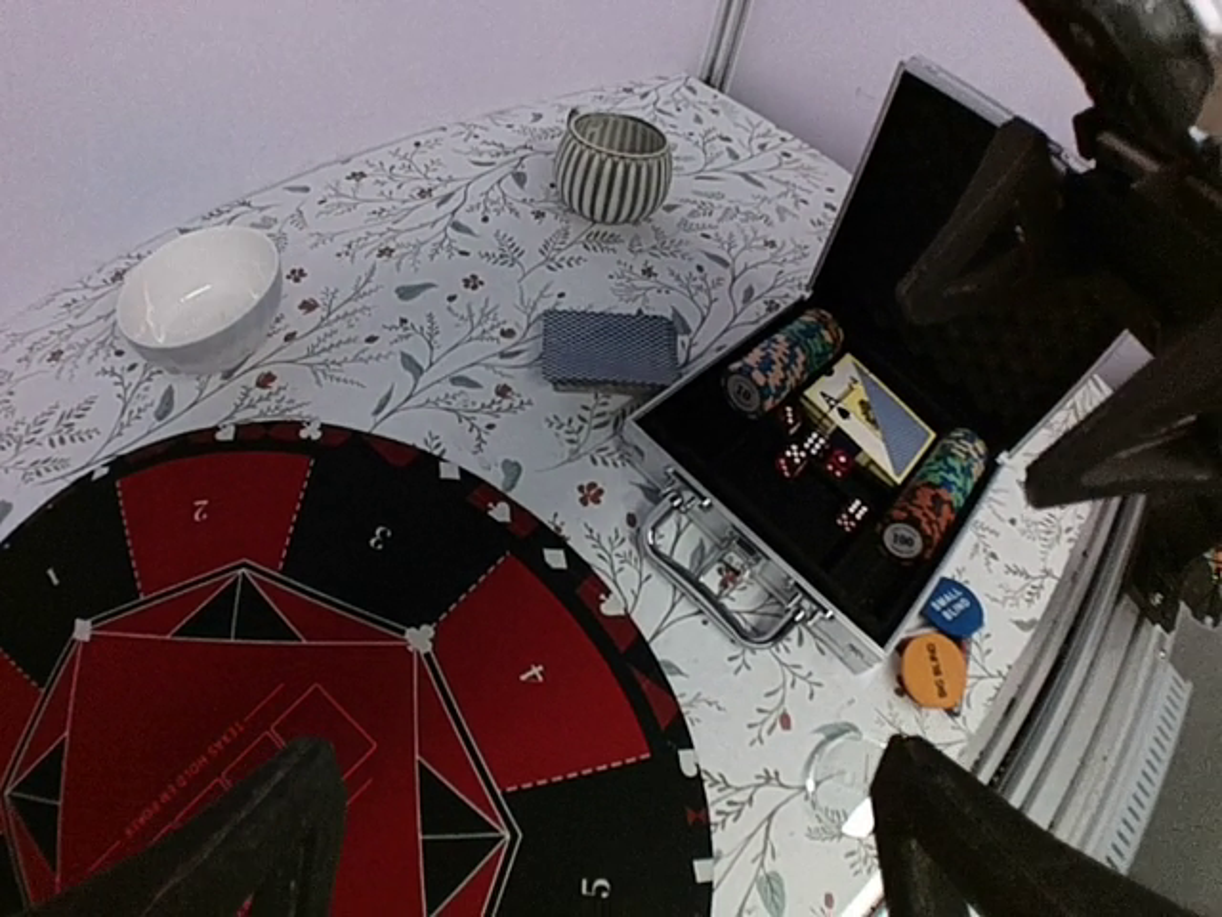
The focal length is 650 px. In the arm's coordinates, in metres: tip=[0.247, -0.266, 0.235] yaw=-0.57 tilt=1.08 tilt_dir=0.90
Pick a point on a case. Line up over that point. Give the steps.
Case: pixel (986, 373)
Spot straight below the gripper: (525, 829)
Error right in the image ≈ 0.301 m
Error up in the image ≈ 0.270 m
Image right, in the arm's axes = (cos(yaw), sin(yaw)) = (cos(-0.57), sin(-0.57)) = (0.842, -0.540)
Image up, in the arm's axes = (-sin(yaw), cos(yaw)) = (0.540, 0.842)
Move = error right × image right + error up × image up = 0.301 × (0.842, -0.540) + 0.270 × (0.540, 0.842) = (0.399, 0.065) m
Target = tip + move = (0.247, -0.266) + (0.399, 0.065) = (0.646, -0.201) m
Distance to move = √(0.399² + 0.065²) = 0.404 m
Lined up before the move (within 0.02 m)? 0.404 ≥ 0.02, so no
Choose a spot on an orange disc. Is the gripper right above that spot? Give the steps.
Orange disc: pixel (930, 667)
Spot straight below the gripper: (525, 829)
Error right in the image ≈ 0.233 m
Error up in the image ≈ 0.081 m
Image right, in the arm's axes = (cos(yaw), sin(yaw)) = (cos(-0.57), sin(-0.57)) = (0.842, -0.540)
Image up, in the arm's axes = (-sin(yaw), cos(yaw)) = (0.540, 0.842)
Move = error right × image right + error up × image up = 0.233 × (0.842, -0.540) + 0.081 × (0.540, 0.842) = (0.240, -0.058) m
Target = tip + move = (0.247, -0.266) + (0.240, -0.058) = (0.487, -0.324) m
Distance to move = √(0.240² + (-0.058)²) = 0.247 m
Lined up (within 0.02 m)? 0.247 ≥ 0.02, so no
